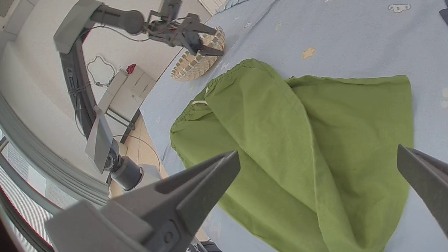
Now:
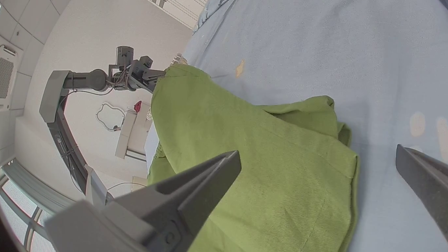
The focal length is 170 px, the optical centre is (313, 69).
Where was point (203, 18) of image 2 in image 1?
[234, 1]
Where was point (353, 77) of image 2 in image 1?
[412, 71]
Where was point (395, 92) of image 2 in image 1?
[434, 80]
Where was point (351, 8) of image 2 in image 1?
[408, 34]
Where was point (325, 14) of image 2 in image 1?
[390, 33]
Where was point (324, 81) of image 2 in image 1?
[394, 71]
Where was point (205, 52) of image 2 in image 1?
[249, 33]
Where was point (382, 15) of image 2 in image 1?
[427, 43]
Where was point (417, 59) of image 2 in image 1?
[445, 68]
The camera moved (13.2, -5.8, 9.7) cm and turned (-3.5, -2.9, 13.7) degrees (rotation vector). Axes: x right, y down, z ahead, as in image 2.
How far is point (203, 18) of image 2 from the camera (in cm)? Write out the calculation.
In image 1: (234, 1)
Lens distortion: too large to triangulate
Depth ≈ 101.3 cm
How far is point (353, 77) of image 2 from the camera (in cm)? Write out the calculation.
In image 1: (412, 71)
Lens distortion: too large to triangulate
Depth ≈ 14.4 cm
